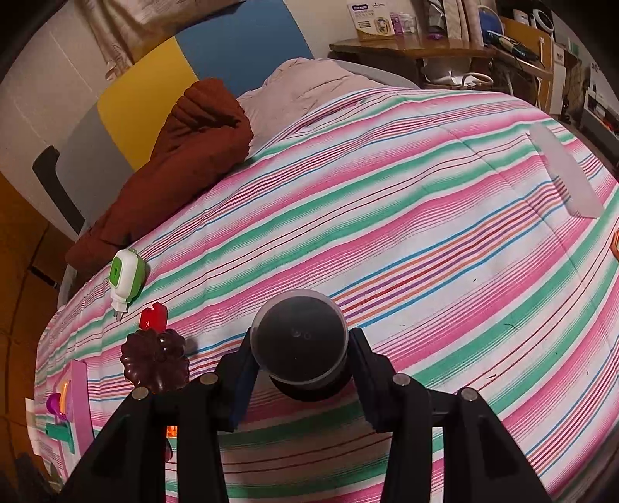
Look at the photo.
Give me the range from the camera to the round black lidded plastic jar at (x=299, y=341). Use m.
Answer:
0.100m
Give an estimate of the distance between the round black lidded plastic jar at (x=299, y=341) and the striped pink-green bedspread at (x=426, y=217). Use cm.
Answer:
15.3cm
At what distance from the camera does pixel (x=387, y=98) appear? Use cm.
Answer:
28.7cm
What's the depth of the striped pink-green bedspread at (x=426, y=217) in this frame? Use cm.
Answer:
18.0cm
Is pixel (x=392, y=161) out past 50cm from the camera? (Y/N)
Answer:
N
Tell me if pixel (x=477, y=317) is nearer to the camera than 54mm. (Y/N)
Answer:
N
